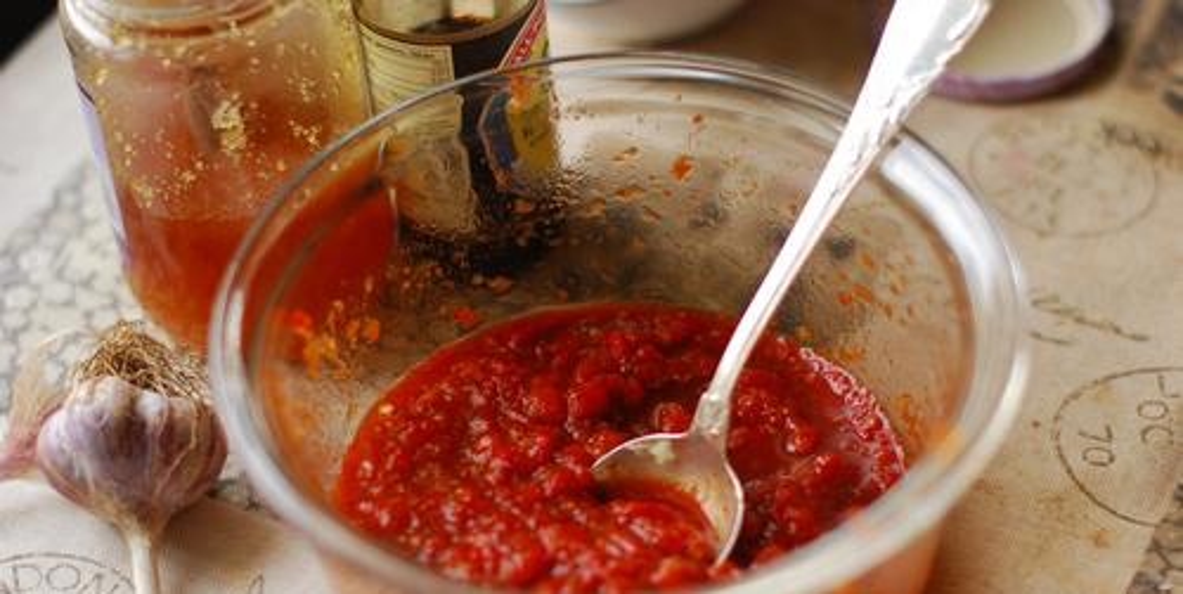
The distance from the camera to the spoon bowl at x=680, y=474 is 27 in.
